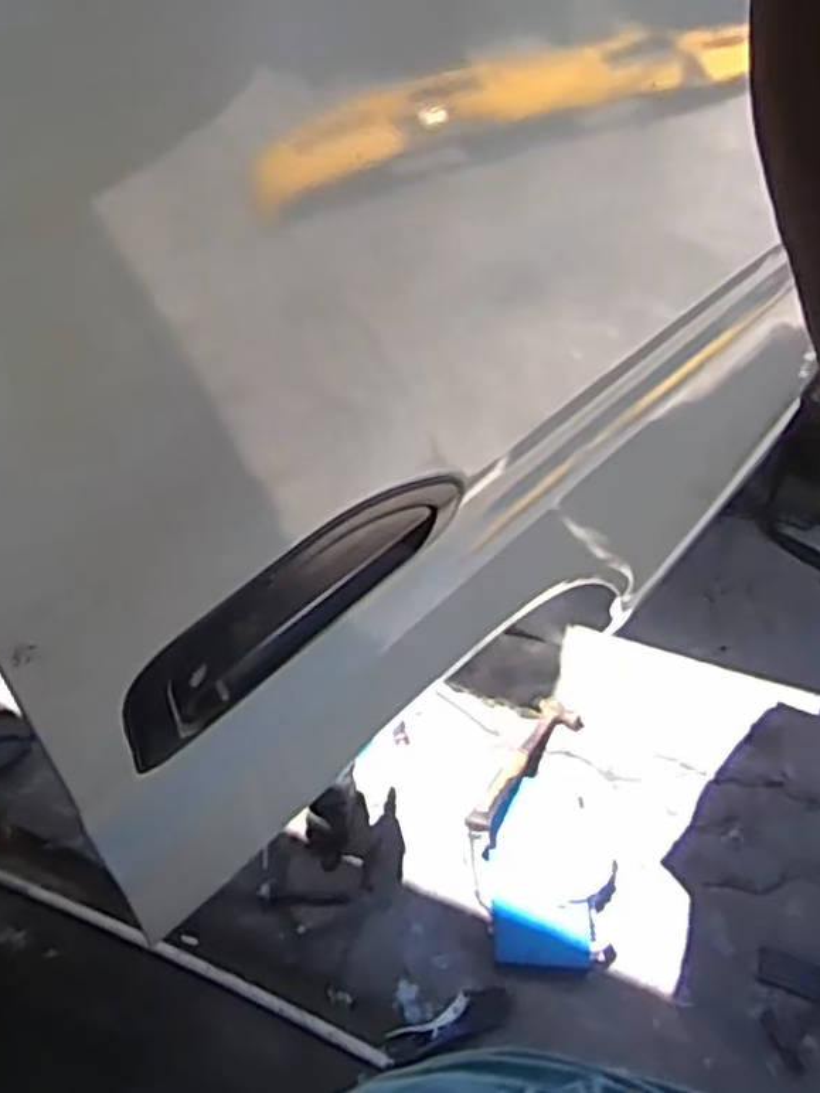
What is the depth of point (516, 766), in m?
1.57
